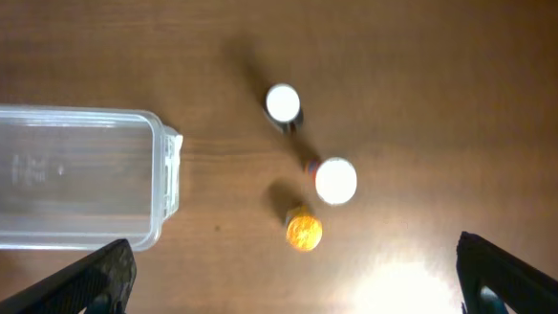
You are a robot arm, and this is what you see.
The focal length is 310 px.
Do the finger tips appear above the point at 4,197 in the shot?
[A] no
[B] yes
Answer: [A] no
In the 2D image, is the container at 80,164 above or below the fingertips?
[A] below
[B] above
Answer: [B] above
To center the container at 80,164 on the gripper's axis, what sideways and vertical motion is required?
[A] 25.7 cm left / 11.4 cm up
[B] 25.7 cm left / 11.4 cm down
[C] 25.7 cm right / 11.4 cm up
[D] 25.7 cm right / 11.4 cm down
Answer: [B] 25.7 cm left / 11.4 cm down
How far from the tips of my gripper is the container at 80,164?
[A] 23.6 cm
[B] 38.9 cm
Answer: [B] 38.9 cm
